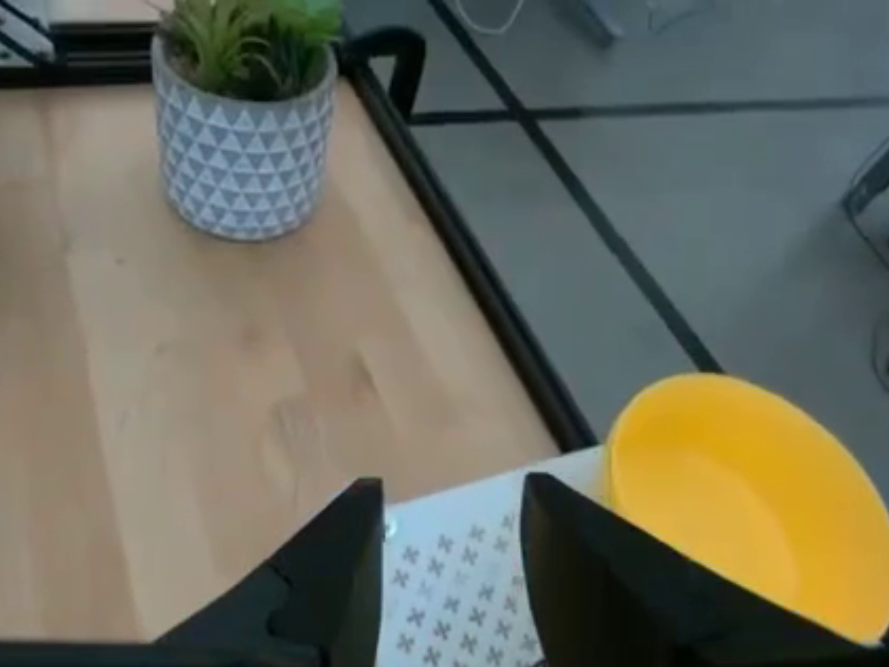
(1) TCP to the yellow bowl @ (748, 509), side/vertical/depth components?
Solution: right: 15.7 cm; down: 10.6 cm; forward: 17.6 cm
